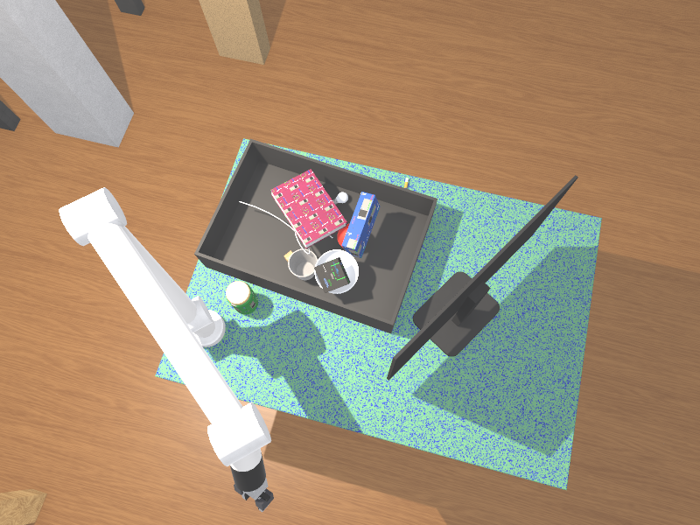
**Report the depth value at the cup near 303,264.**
roughly 1.65 metres

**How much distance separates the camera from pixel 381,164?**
roughly 2.81 metres

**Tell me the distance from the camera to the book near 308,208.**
roughly 1.59 metres

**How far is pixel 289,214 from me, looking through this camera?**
roughly 1.58 metres

